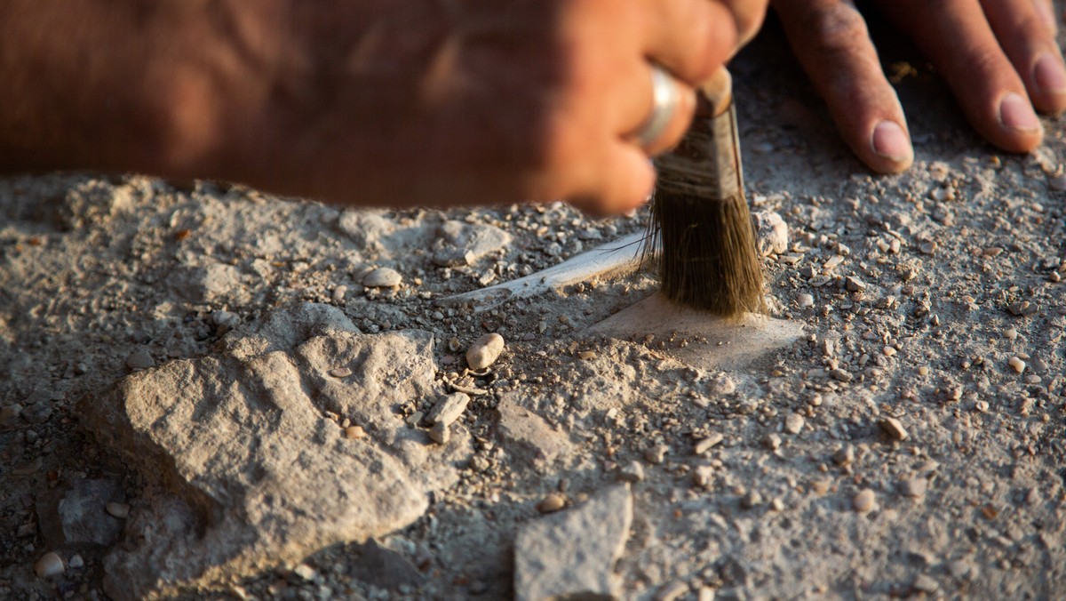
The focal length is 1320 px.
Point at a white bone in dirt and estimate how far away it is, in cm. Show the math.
Location: (559, 273)
Opposite edges: (437, 303), (641, 248)
Apparent size = √((641 - 437)² + (303 - 248)²) = 211 px
Actual size ≈ 6.2 cm
Distance from the camera = focal length × actual size / apparent size = 1320 × 6.2 / 211 = 38.8 cm
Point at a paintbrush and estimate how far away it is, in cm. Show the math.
Location: (707, 213)
Opposite edges: (703, 85), (711, 312)
Apparent size = √((711 - 703)² + (312 - 85)²) = 227 px
Actual size ≈ 6.1 cm
Distance from the camera = focal length × actual size / apparent size = 1320 × 6.1 / 227 = 35.5 cm
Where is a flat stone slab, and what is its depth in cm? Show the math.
Location: (699, 332)
Opposite edges: (588, 328), (795, 340)
Apparent size = √((795 - 588)² + (340 - 328)²) = 207 px
Actual size ≈ 5.7 cm
Distance from the camera = focal length × actual size / apparent size = 1320 × 5.7 / 207 = 36.3 cm
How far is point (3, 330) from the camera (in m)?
0.40
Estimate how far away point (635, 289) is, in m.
0.38
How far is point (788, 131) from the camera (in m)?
0.45
